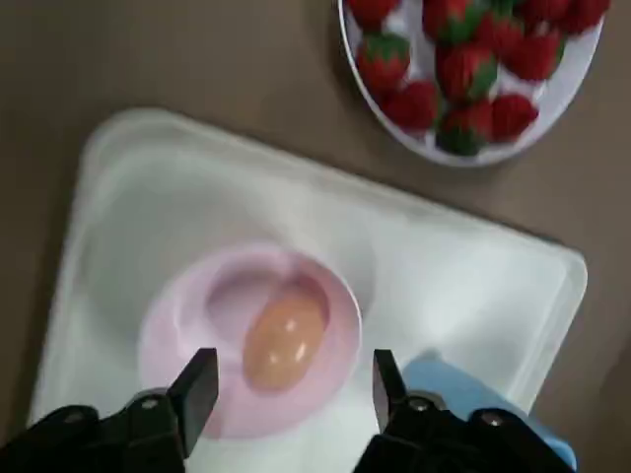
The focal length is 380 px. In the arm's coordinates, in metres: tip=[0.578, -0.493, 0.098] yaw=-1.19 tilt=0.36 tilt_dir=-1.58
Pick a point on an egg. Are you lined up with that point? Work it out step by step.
Egg: at (283, 341)
Spot straight below the gripper: (264, 300)
Gap right in the image ≈ 0.006 m
Gap up in the image ≈ -0.017 m
Image right, in the arm's axes = (cos(yaw), sin(yaw)) = (cos(-1.19), sin(-1.19)) = (0.372, -0.928)
Image up, in the arm's axes = (-sin(yaw), cos(yaw)) = (0.928, 0.372)
Move = gap right × image right + gap up × image up = 0.006 × (0.372, -0.928) + (-0.017) × (0.928, 0.372) = (-0.014, -0.012) m
New position = tip + move = (0.578, -0.493) + (-0.014, -0.012) = (0.564, -0.505) m
Distance to move = √((-0.014)² + (-0.012)²) = 0.018 m
Lined up (within 0.02 m)? 0.018 < 0.02, so yes
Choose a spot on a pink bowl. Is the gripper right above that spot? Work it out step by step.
Pink bowl: at (176, 305)
Spot straight below the gripper: (264, 300)
Gap right in the image ≈ -0.047 m
Gap up in the image ≈ 0.006 m
Image right, in the arm's axes = (cos(yaw), sin(yaw)) = (cos(-1.19), sin(-1.19)) = (0.372, -0.928)
Image up, in the arm's axes = (-sin(yaw), cos(yaw)) = (0.928, 0.372)
Move = gap right × image right + gap up × image up = -0.047 × (0.372, -0.928) + 0.006 × (0.928, 0.372) = (-0.012, 0.046) m
New position = tip + move = (0.578, -0.493) + (-0.012, 0.046) = (0.566, -0.447) m
Distance to move = √((-0.012)² + 0.046²) = 0.048 m
Lined up (within 0.02 m)? 0.048 ≥ 0.02, so no
